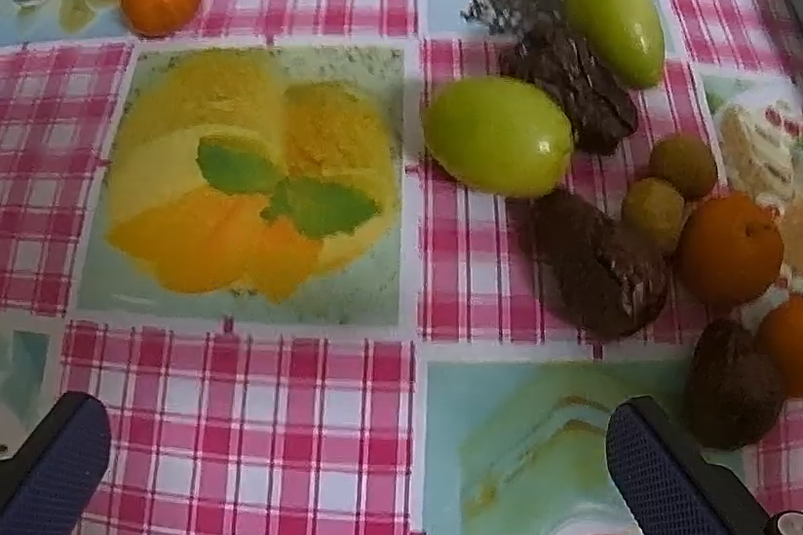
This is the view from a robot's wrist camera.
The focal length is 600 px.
In a mirror-image copy of the picture, is the dark brown fruit at x=735, y=395 farther right than the green fruit at x=491, y=131? Return JSON. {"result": "no"}
Which way would a fan aimed from the small orange at x=800, y=337 at the green fruit at x=491, y=131 push the air, left or right as seen by the camera? Return JSON. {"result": "left"}
If someone viewed this photo upside down, would the small orange at x=800, y=337 look lower than the green fruit at x=491, y=131 to them? Return JSON. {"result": "no"}
